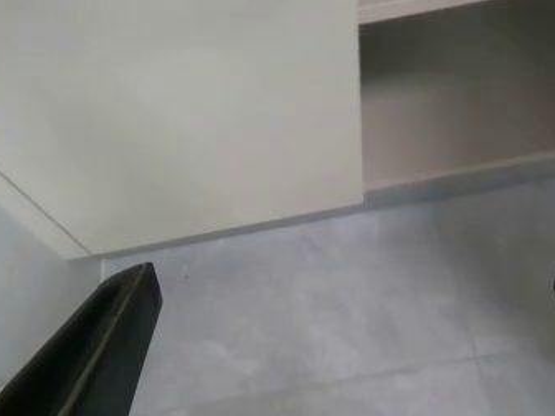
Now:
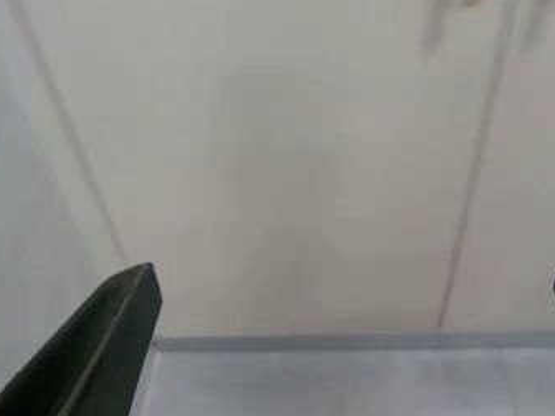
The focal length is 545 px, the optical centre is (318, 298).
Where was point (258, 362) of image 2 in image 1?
[201, 254]
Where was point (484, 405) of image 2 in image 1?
[422, 262]
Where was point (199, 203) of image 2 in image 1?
[81, 136]
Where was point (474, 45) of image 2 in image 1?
out of view
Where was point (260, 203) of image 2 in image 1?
[144, 125]
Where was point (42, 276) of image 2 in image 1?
out of view
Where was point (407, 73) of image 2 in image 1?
out of view
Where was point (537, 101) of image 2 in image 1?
out of view
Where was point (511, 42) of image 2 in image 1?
out of view
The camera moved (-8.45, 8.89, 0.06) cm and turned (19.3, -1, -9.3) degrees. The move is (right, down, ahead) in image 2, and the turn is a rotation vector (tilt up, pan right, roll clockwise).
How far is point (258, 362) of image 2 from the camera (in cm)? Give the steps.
In image 1: (201, 254)
Lens distortion: small
With the camera's turn undone = (201, 254) rotated by (-19.3, 1, 9.3) degrees = (202, 421)
Disparity in y = 421 − 362 = 59 px
Pixels from centre = 421 − 298 = 123 px
Depth = (focal length × move down − pixels from centre × move ahead) / disparity = (545 × 8.89 − 123 × 0.06) / 59 = (4845.05 − 7.38) / 59 = 4837.67 / 59 = 82.0 cm
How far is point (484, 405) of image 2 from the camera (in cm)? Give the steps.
In image 1: (422, 262)
Lens distortion: small
With the camera's turn undone = (422, 262) rotated by (-19.3, 1, 9.3) degrees = (426, 468)
Disparity in y = 468 − 405 = 63 px
Pixels from centre = 468 − 298 = 170 px
Depth = (focal length × move down − pixels from centre × move ahead) / disparity = (545 × 8.89 − 170 × 0.06) / 63 = (4845.05 − 10.2) / 63 = 4834.85 / 63 = 76.7 cm
